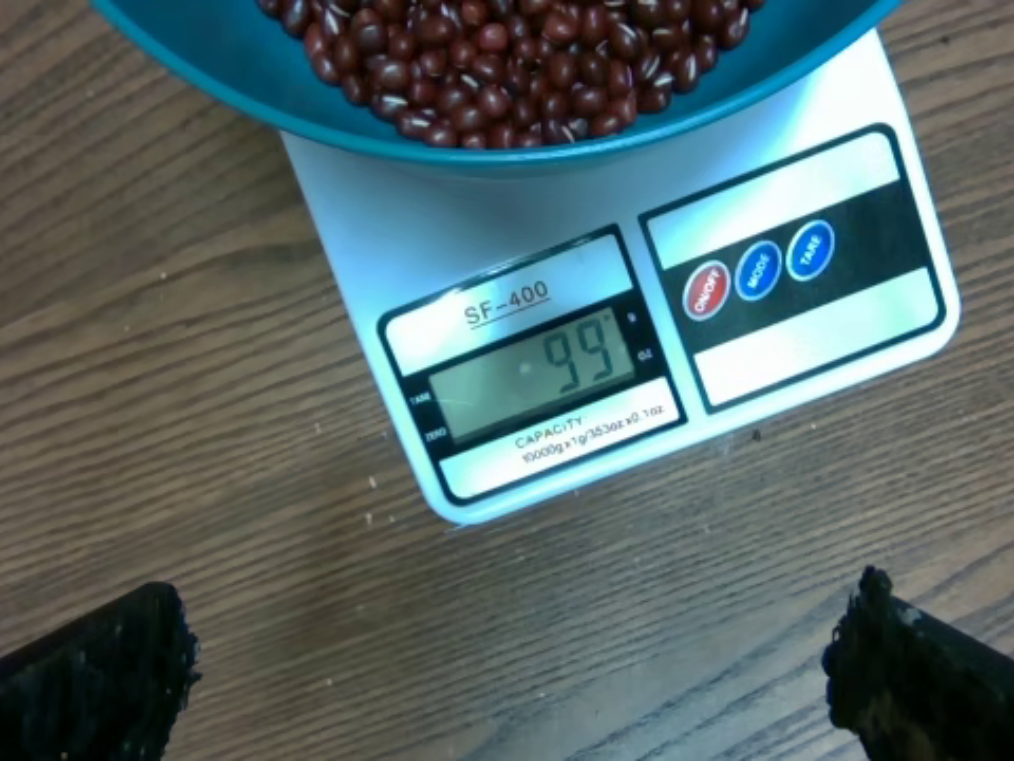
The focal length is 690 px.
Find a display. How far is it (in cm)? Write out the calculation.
Pixel: (516, 381)
Endpoints: (443, 408), (623, 342)
Apparent size = √((623 − 443)² + (408 − 342)²) = 192 px
Physical size ≈ 5.1 cm
Depth = focal length × physical size / apparent size = 690 × 5.1 / 192 = 18.3 cm
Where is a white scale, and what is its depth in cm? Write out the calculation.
Pixel: (611, 307)
Endpoints: (360, 338), (910, 134)
Apparent size = √((910 − 360)² + (338 − 134)²) = 587 px
Physical size ≈ 15.1 cm
Depth = focal length × physical size / apparent size = 690 × 15.1 / 587 = 17.7 cm
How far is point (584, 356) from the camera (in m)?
0.182
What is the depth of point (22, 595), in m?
0.208
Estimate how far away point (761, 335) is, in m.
0.181
